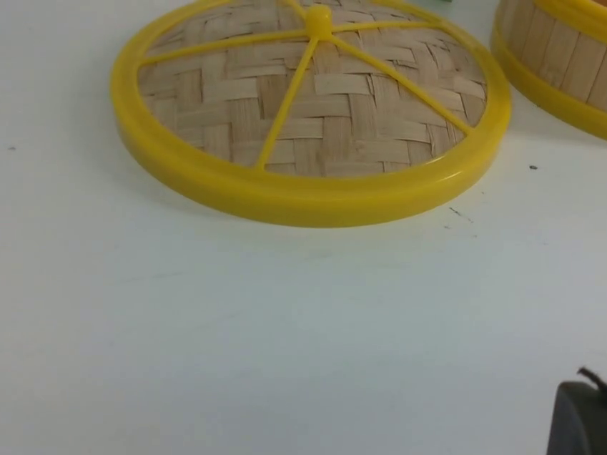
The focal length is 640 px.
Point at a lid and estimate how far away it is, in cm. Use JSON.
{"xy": [306, 104], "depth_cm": 32.5}
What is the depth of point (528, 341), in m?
0.269
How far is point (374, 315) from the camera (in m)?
0.271
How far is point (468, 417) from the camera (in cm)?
24.0
